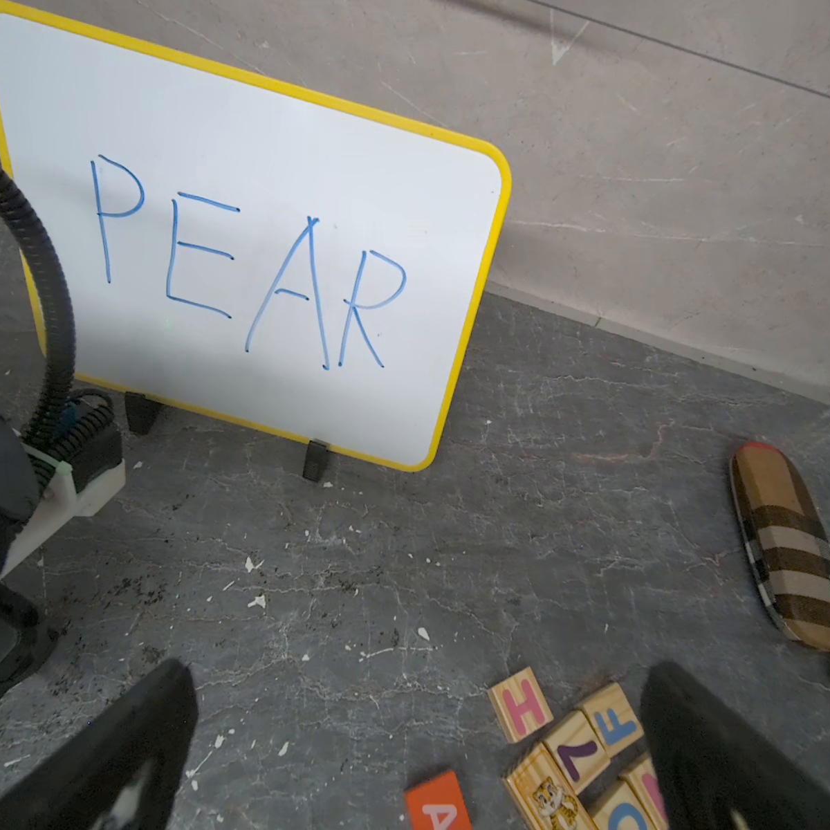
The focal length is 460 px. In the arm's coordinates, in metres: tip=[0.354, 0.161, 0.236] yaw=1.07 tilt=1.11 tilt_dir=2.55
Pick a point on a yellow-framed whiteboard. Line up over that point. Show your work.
Yellow-framed whiteboard: pixel (247, 252)
Where the gripper would land: (360, 748)
Error right in the picture ≈ -0.100 m
Error up in the picture ≈ 0.233 m
Picture right, in the arm's axes = (cos(yaw), sin(yaw)) = (cos(1.07), sin(1.07)) = (0.480, 0.877)
Picture up, in the arm's axes = (-sin(yaw), cos(yaw)) = (-0.877, 0.480)
Move = error right × picture right + error up × picture up = -0.100 × (0.480, 0.877) + 0.233 × (-0.877, 0.480) = (-0.252, 0.024) m
Goal = tip + move = (0.354, 0.161) + (-0.252, 0.024) = (0.102, 0.185) m
Length of the move = √((-0.252)² + 0.024²) = 0.253 m
Already lined up (within 0.02 m)? 0.253 ≥ 0.02, so no
